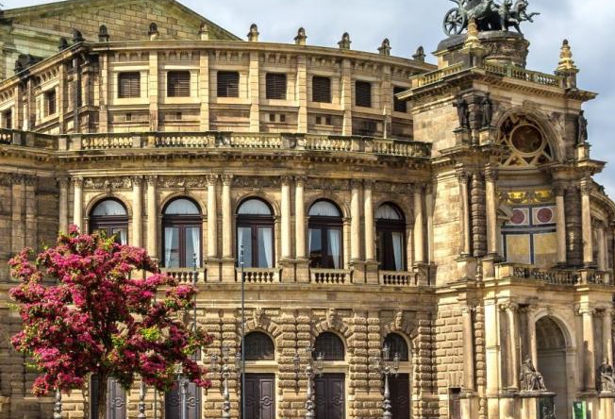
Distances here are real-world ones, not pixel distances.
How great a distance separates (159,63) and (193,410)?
1982 cm

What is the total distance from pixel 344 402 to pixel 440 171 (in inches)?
523

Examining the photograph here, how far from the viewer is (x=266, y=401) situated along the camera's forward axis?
65426 mm

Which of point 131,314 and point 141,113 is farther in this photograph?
point 141,113

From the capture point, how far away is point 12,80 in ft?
251

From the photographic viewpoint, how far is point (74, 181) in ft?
217

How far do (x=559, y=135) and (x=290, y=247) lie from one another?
17.3 m

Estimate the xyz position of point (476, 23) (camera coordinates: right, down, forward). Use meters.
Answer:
(9.35, -10.33, 75.11)

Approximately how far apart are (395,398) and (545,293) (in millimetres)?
9333

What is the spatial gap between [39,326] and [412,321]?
149 ft

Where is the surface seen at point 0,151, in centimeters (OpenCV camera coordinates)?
(-1493, -282, 6422)

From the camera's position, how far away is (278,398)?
6535 cm

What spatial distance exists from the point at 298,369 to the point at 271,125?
14.4m

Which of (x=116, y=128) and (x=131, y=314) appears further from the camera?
(x=116, y=128)

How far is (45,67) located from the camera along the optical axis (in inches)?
2899

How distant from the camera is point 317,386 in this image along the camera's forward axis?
66509 millimetres

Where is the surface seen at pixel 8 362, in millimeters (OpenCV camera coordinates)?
(-14202, 7320, 62984)

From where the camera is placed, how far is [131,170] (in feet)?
217

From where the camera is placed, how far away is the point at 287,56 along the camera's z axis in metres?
73.6

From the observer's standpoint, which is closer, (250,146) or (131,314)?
(131,314)

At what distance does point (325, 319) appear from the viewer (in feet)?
220
